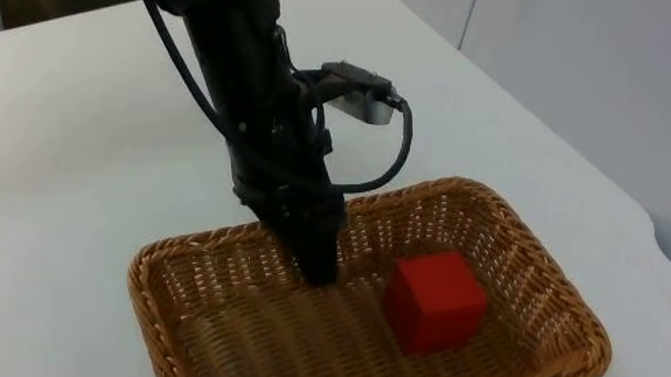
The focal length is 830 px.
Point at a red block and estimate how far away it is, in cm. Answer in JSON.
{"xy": [435, 297], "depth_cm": 56.8}
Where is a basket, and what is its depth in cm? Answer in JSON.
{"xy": [274, 365], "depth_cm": 58.8}
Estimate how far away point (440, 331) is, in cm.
58.2
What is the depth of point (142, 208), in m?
0.692
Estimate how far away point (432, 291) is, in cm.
57.0
